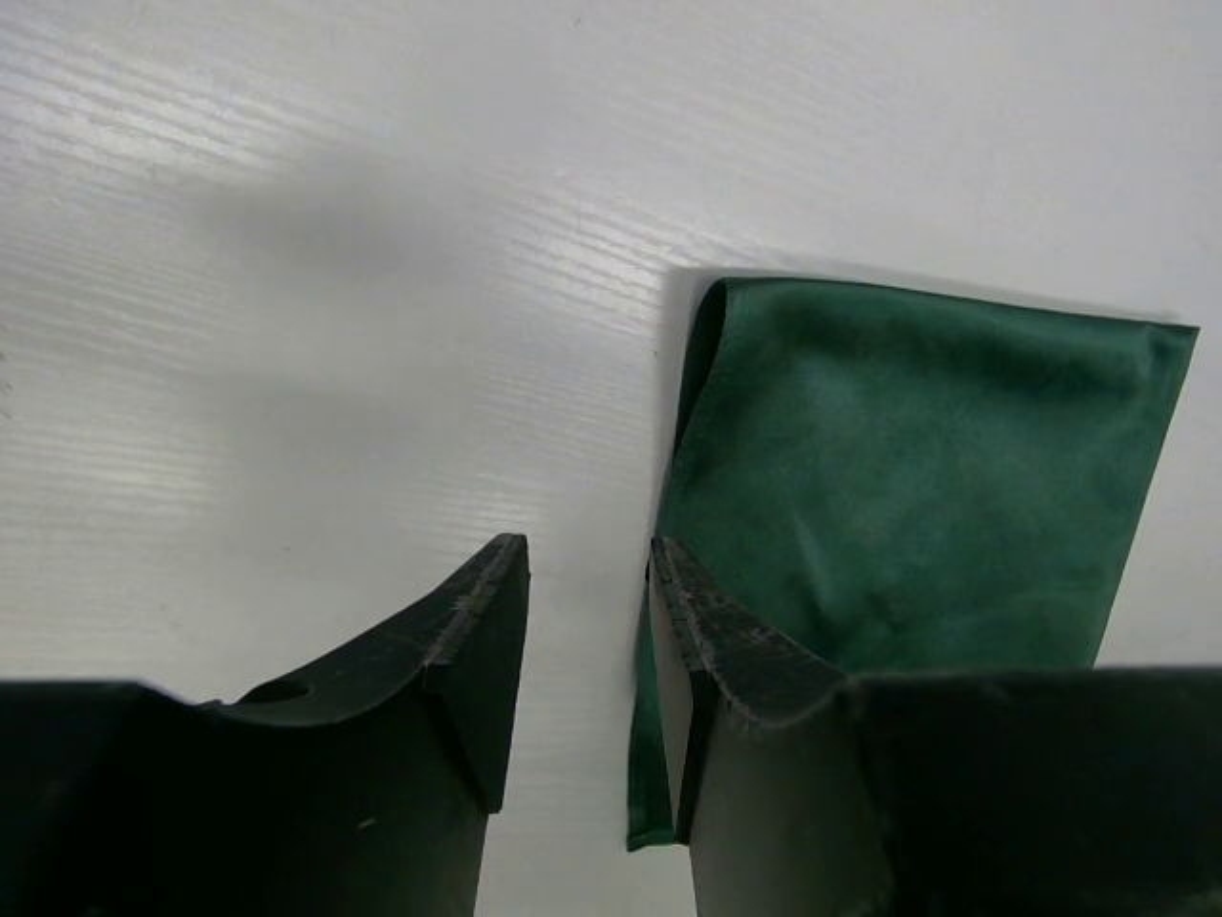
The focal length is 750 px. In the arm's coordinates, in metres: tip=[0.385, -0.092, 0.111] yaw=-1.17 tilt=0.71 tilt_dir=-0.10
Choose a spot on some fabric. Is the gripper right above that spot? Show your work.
Fabric: at (909, 472)
Spot straight below the gripper: (480, 439)
Gap right in the image ≈ 0.178 m
Gap up in the image ≈ -0.032 m
Image right, in the arm's axes = (cos(yaw), sin(yaw)) = (cos(-1.17), sin(-1.17)) = (0.390, -0.921)
Image up, in the arm's axes = (-sin(yaw), cos(yaw)) = (0.921, 0.390)
Move = gap right * image right + gap up * image up = 0.178 * (0.390, -0.921) + (-0.032) * (0.921, 0.390) = (0.040, -0.176) m
Goal = tip + move = (0.385, -0.092) + (0.040, -0.176) = (0.425, -0.268) m
Distance to move = sqrt(0.040^2 + (-0.176)^2) = 0.180 m
Lined up (within 0.02 m)? 0.180 >= 0.02, so no
